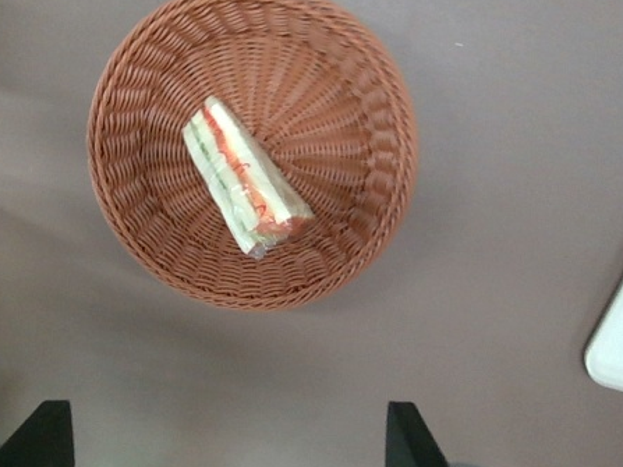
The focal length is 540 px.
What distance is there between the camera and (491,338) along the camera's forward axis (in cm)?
59.5

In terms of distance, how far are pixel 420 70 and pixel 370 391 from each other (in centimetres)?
34.8

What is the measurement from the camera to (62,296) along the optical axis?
579 mm

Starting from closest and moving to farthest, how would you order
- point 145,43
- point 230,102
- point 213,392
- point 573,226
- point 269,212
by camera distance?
point 269,212 < point 145,43 < point 230,102 < point 573,226 < point 213,392

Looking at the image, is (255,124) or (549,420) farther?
(549,420)

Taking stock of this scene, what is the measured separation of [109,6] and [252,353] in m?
0.382

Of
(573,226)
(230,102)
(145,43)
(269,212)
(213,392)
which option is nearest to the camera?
(269,212)

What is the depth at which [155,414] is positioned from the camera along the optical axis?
62.7 cm

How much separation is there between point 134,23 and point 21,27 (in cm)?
10.9

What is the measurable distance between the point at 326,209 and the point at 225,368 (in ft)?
0.729

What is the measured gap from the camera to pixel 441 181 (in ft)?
1.773

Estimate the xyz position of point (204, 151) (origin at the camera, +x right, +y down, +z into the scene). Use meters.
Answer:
(-0.095, -0.072, 0.472)

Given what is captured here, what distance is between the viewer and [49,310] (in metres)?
0.584

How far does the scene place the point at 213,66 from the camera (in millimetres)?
490

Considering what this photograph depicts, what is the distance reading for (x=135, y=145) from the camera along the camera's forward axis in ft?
1.675

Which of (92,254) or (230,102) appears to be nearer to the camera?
(230,102)

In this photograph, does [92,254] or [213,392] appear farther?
[213,392]

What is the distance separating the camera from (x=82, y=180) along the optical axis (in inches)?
21.19

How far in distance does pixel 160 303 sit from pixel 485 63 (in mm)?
405

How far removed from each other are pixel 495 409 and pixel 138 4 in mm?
566

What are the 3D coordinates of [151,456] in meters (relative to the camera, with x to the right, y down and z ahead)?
(-0.197, 0.273, 0.646)

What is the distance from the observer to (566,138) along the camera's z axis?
20.78 inches

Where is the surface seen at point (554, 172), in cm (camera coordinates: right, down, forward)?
(23.3, -5.9, 53.8)
